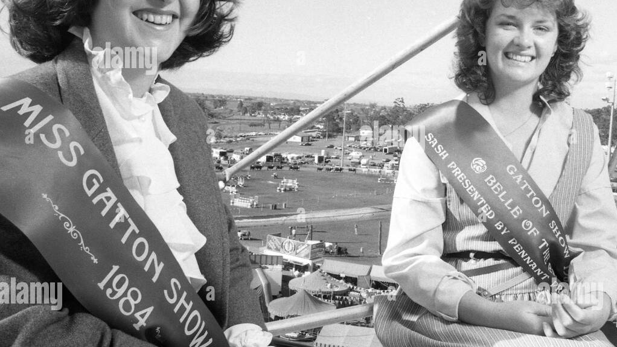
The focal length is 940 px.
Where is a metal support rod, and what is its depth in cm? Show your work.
Location: (346, 93)
Edges: (225, 174), (456, 21)
Size in pixels = sqrt((456 - 225)^2 + (174 - 21)^2) = 277 px
Real size ≈ 68.0 cm
Distance = focal length * real size / size in pixels = 940 * 68.0 / 277 = 230.8 cm
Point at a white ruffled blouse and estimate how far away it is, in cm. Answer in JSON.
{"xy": [157, 177], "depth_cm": 160.4}
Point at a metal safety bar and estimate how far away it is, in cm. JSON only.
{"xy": [369, 310], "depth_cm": 196.8}
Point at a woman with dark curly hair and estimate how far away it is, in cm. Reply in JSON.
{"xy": [492, 231], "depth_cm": 180.8}
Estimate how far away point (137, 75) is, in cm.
156.9
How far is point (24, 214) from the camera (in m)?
1.407
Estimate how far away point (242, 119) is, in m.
2.404
